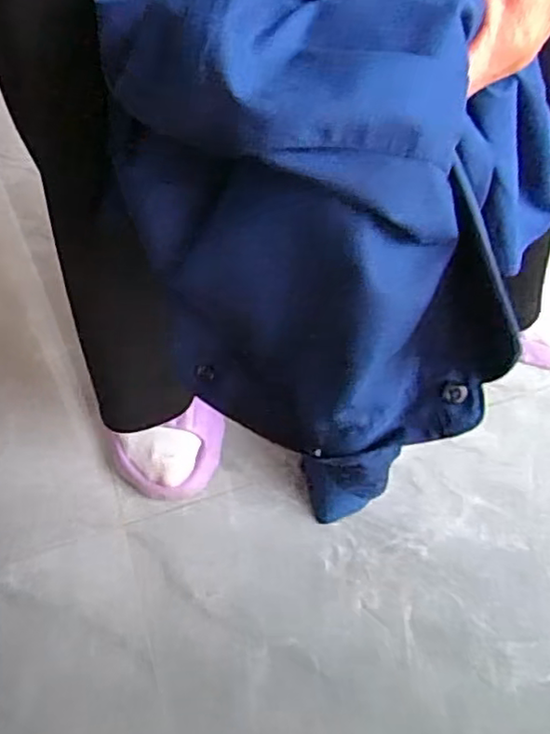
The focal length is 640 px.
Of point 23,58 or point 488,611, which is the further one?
point 488,611

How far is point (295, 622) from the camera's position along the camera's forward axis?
0.551 m

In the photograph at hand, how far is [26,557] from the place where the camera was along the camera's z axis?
1.892 ft

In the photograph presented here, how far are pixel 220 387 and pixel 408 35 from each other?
0.599 ft

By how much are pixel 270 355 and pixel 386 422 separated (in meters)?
0.058

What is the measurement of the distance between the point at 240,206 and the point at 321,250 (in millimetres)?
44

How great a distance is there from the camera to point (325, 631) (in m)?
0.549

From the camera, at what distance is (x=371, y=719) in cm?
51.6

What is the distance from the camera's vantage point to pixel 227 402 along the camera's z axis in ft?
1.074

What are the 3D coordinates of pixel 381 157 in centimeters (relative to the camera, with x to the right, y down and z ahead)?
(3.7, -7.4, 22.3)

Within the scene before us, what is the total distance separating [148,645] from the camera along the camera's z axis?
1.771 feet

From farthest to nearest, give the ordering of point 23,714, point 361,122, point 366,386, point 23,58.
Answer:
point 23,714
point 23,58
point 366,386
point 361,122

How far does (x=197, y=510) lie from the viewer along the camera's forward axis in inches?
23.88

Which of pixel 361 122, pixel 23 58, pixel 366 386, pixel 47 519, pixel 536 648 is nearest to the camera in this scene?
pixel 361 122

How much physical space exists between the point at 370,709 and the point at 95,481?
307 mm

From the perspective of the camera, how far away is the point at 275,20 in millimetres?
244

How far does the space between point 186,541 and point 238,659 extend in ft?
0.347

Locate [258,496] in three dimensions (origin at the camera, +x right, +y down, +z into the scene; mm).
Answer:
(-18, 119, 614)

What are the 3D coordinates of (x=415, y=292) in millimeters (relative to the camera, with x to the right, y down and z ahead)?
(53, -29, 249)

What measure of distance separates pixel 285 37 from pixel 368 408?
0.153 meters

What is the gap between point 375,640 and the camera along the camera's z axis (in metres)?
0.547

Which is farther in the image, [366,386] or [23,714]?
[23,714]

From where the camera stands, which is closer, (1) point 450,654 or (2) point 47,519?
(1) point 450,654
